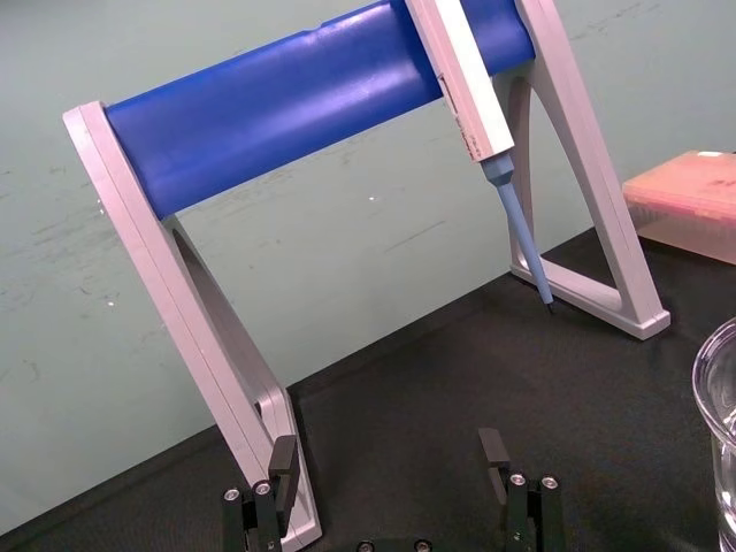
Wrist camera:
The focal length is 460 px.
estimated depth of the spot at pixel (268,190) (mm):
621
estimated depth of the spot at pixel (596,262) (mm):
396
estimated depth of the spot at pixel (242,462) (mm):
277
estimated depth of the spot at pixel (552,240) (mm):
776
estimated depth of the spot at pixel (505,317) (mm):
388
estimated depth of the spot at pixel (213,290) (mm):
318
